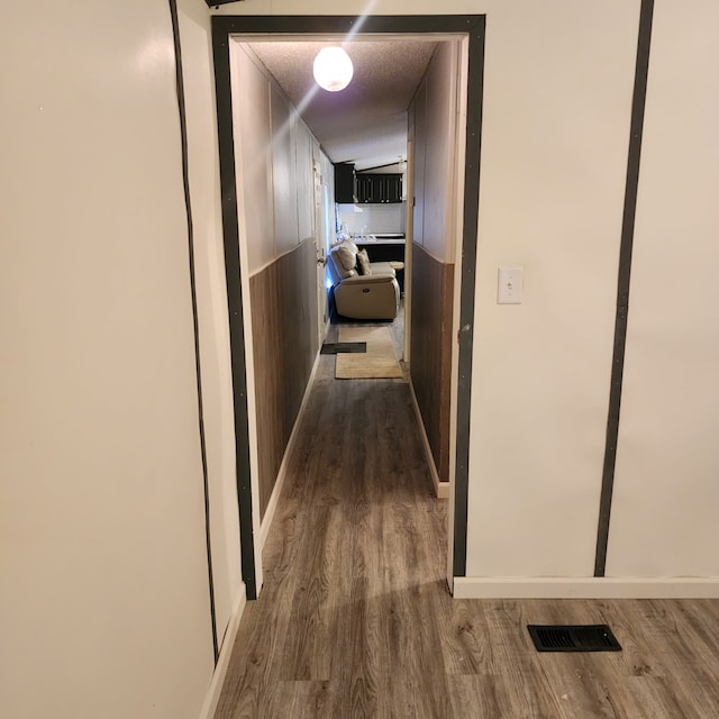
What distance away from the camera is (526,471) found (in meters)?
2.28

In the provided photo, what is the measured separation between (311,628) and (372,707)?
41 cm

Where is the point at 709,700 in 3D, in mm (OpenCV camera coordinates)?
(1055, 1028, 1878)

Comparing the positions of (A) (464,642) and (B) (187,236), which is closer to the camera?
(B) (187,236)

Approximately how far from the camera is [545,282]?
211 centimetres

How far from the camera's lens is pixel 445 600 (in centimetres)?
238

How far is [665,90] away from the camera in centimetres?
196

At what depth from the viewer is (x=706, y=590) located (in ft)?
7.72

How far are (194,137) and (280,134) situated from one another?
76.0 inches

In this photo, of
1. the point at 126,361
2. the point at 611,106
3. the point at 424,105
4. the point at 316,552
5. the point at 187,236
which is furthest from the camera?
the point at 424,105

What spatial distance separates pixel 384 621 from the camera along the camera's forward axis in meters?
2.25

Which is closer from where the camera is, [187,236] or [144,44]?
[144,44]

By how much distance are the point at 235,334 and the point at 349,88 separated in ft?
7.18

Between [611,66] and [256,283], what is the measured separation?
152 centimetres

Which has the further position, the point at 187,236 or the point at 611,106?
the point at 611,106

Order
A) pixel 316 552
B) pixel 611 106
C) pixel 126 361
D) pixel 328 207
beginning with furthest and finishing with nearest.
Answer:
pixel 328 207, pixel 316 552, pixel 611 106, pixel 126 361

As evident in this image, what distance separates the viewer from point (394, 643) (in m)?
2.14

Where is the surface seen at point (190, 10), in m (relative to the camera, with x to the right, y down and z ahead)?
(-0.46, -0.94, 1.69)

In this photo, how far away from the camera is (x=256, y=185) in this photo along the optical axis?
2.71 meters

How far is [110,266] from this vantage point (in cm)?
114

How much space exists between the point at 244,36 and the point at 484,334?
4.05 feet

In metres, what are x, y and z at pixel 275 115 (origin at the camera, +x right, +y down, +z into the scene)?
(-0.45, -1.32, 3.38)

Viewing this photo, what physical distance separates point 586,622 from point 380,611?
744mm
